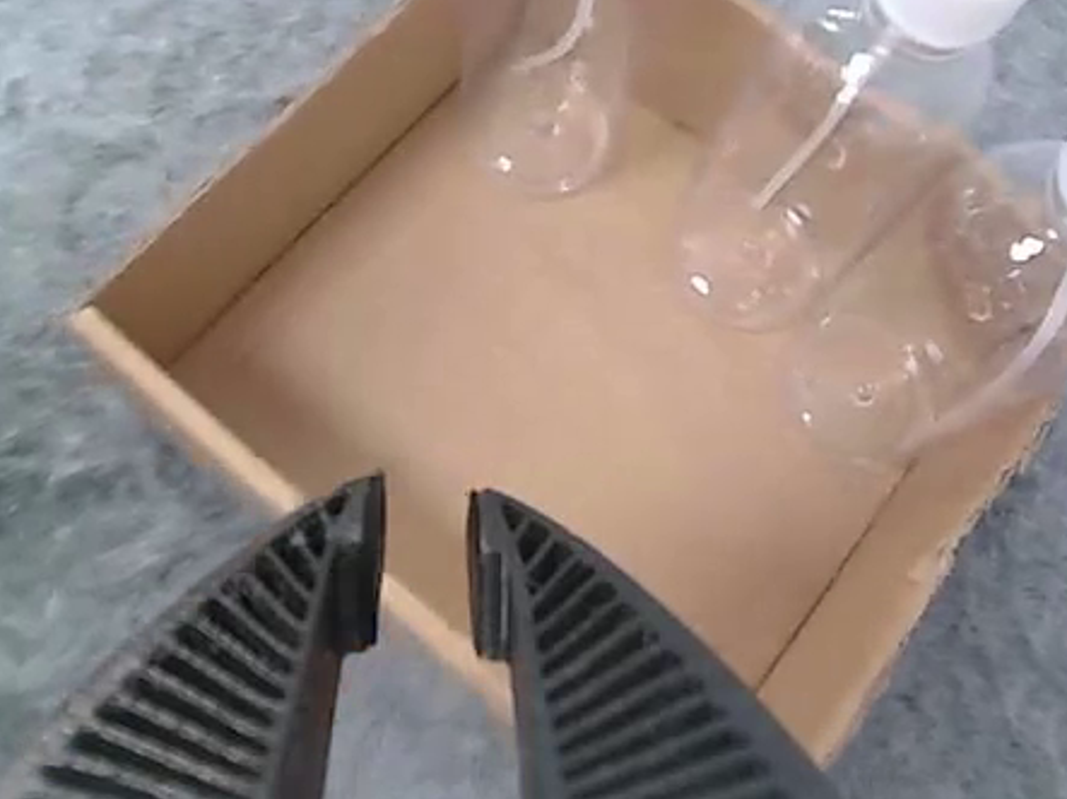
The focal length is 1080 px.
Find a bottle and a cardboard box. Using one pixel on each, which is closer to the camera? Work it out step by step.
Bottle: at (853, 111), depth ~ 19.7 cm
Cardboard box: at (355, 306), depth ~ 27.0 cm
Depths: 19.7 < 27.0
Closer: bottle
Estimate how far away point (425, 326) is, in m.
0.270
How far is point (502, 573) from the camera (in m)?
0.117
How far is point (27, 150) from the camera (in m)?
0.282
